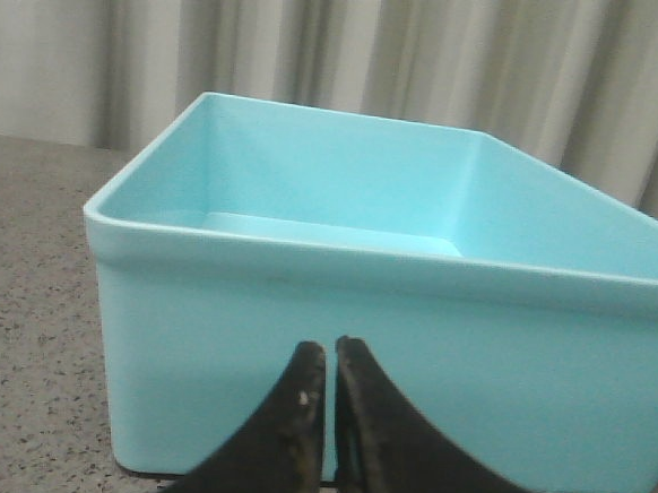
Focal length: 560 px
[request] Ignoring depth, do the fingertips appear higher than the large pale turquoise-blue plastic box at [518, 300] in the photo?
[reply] No
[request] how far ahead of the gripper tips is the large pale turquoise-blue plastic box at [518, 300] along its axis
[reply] 2.5 in
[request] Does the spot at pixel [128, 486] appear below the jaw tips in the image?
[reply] Yes
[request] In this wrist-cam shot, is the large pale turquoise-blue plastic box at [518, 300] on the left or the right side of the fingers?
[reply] Right
